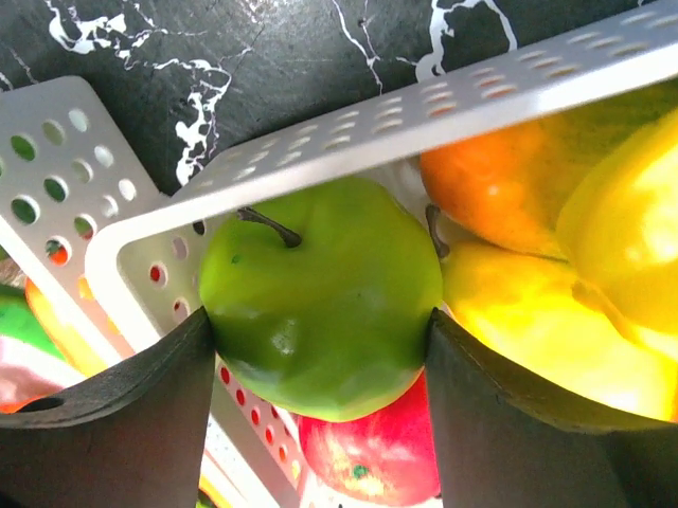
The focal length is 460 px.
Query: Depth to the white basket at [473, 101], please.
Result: approximately 4.0 in
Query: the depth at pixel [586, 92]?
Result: approximately 3.5 in
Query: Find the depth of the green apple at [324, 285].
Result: approximately 4.6 in
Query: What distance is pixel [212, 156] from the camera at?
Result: approximately 7.6 in
